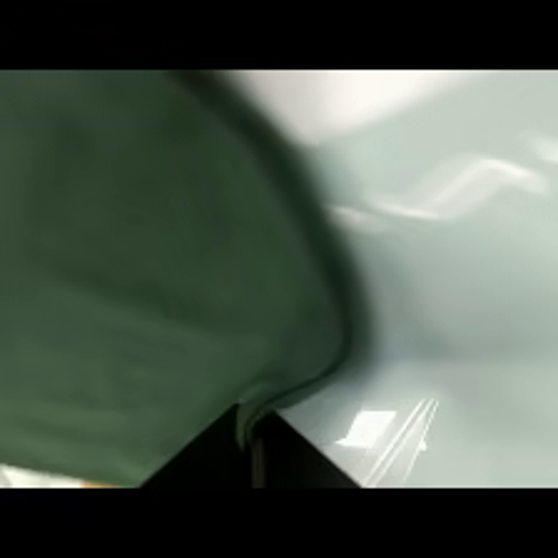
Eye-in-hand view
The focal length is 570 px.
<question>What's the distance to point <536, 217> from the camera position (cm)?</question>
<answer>That's 12.2 cm.</answer>
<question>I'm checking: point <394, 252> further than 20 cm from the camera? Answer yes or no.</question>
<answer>no</answer>
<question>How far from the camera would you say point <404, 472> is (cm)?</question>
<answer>About 18.0 cm.</answer>
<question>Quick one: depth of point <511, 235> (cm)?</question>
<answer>Close to 12.6 cm.</answer>
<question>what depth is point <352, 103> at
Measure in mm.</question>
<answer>About 132 mm.</answer>
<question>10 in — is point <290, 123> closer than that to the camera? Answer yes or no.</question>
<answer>yes</answer>
